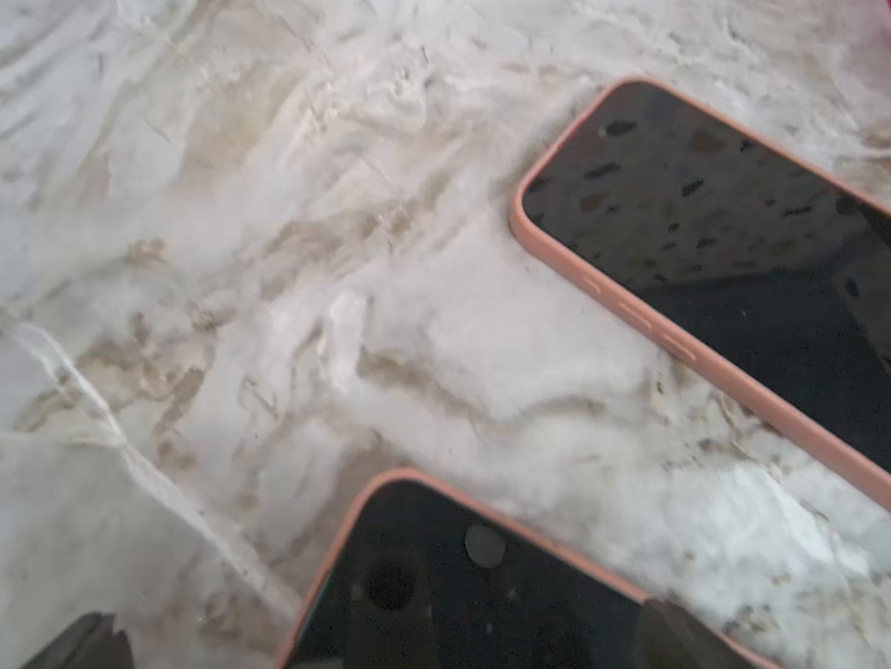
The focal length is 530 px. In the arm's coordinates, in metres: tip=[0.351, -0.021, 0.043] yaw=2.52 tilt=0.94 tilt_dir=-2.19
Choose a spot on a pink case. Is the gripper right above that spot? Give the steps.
Pink case: at (804, 431)
Where the gripper would land: (384, 632)
Gap right in the image ≈ 0.112 m
Gap up in the image ≈ 0.043 m
Image right, in the arm's axes = (cos(yaw), sin(yaw)) = (cos(2.52), sin(2.52)) = (-0.813, 0.582)
Image up, in the arm's axes = (-sin(yaw), cos(yaw)) = (-0.582, -0.813)
Move = gap right · image right + gap up · image up = 0.112 · (-0.813, 0.582) + 0.043 · (-0.582, -0.813) = (-0.116, 0.030) m
New position = tip + move = (0.351, -0.021) + (-0.116, 0.030) = (0.235, 0.009) m
Length of the move = √((-0.116)² + 0.030²) = 0.120 m
Lined up (within 0.02 m)? 0.120 ≥ 0.02, so no
